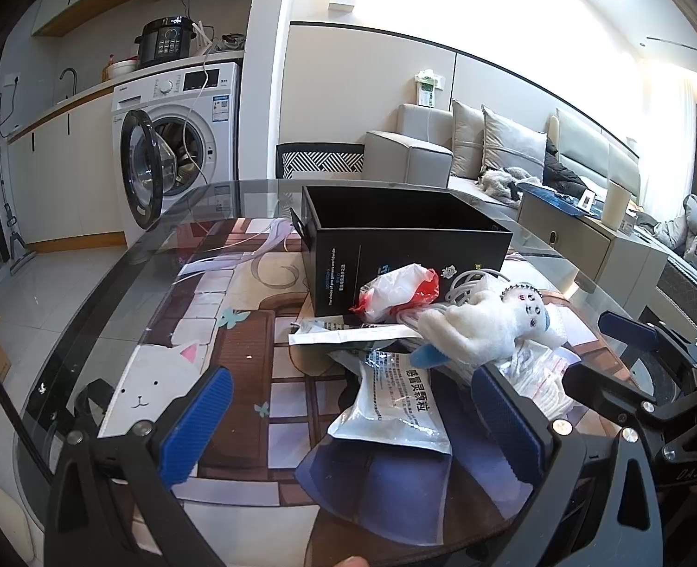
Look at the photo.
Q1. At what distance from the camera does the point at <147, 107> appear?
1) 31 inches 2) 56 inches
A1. 1) 31 inches

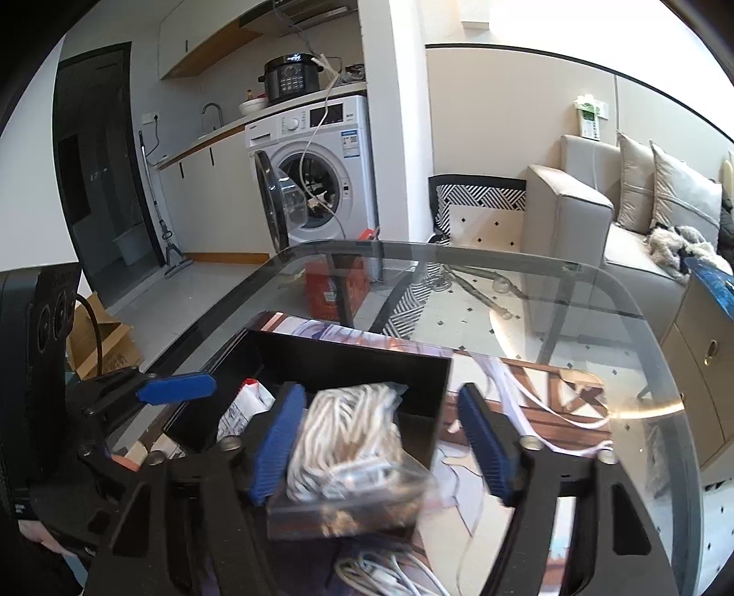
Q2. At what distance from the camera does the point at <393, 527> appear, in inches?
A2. 4 inches

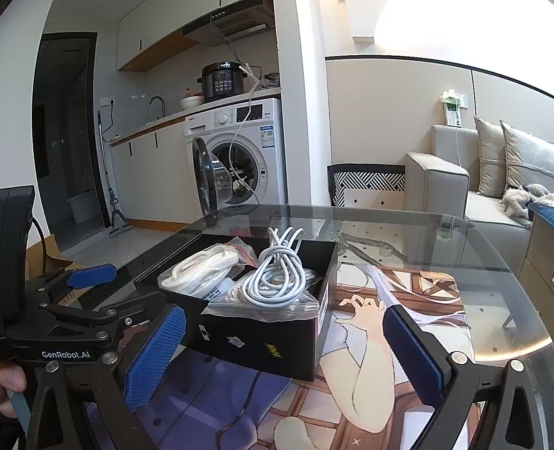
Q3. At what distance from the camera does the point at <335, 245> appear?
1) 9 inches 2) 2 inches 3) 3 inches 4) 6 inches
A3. 1) 9 inches

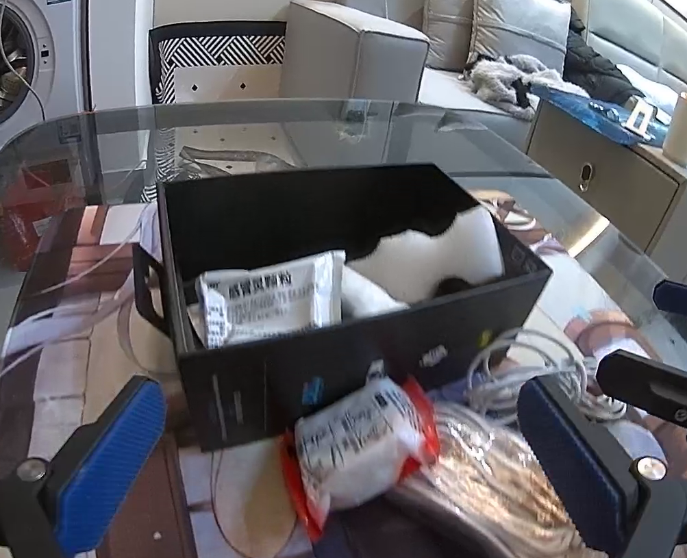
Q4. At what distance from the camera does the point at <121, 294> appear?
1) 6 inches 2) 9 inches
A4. 2) 9 inches

